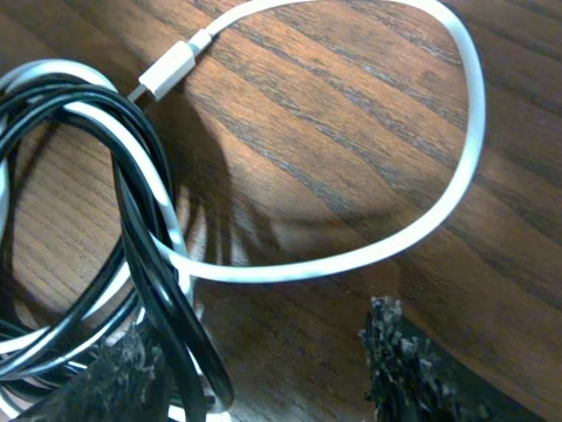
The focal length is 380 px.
What is the distance between the camera and the surface at 418,349 in centimeters? No need to be exact. Spell it out. Answer: Eight centimetres.
Distance of the surface at 458,35 from camera < 7.7 centimetres? (yes/no) Answer: No.
Let me know whether the surface at 321,194 is farther from the camera than 19 centimetres. (yes/no) Answer: No.
Estimate the distance that separates the surface at 170,245 and the surface at 321,194. Measure in centimeters. No need to be exact. Spell it out. Answer: Four centimetres.
How far back from the lens is the surface at 457,115 in centimeters? No need to be exact. Spell it out. Answer: Ten centimetres.
So how far away from us is the surface at 249,388 in this picture in centimeters? No need to be exact. Spell it out. Answer: Ten centimetres.
